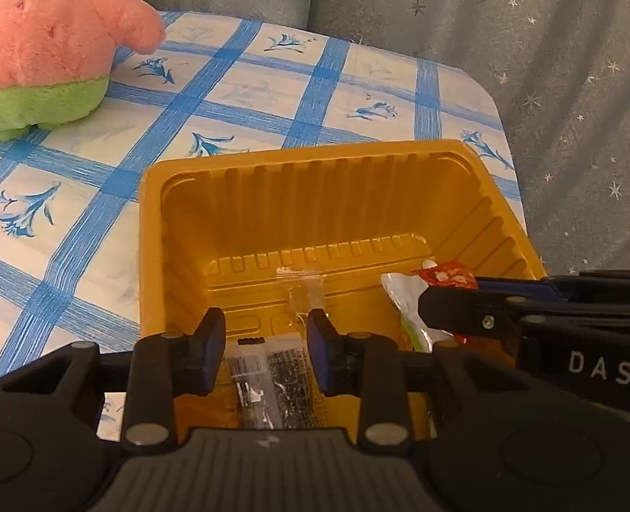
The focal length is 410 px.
- Camera-to-surface at [518, 300] range?
- The z-distance from the camera to the surface at [518, 300] is 137 mm.
- Camera-to-surface at [348, 50] range?
- The z-distance from the camera to the surface at [348, 50] is 464 mm.
- Camera-to-surface at [4, 3] range?
- The z-distance from the camera to the surface at [4, 3] is 194 mm.
